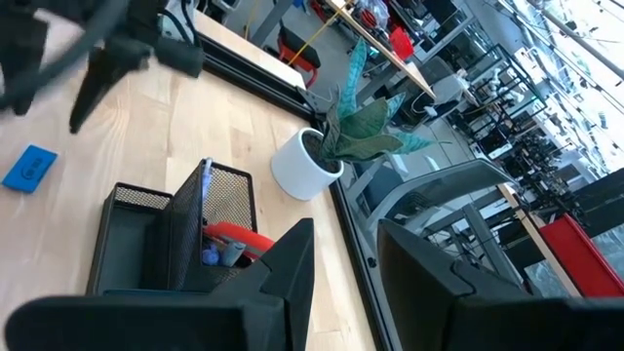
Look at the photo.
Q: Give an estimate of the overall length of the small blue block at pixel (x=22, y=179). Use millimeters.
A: 42
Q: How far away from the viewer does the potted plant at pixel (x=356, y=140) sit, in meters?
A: 0.409
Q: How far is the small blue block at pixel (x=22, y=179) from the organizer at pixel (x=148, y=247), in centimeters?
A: 11.3
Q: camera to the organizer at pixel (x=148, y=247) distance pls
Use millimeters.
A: 302
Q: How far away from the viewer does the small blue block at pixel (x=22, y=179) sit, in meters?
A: 0.256
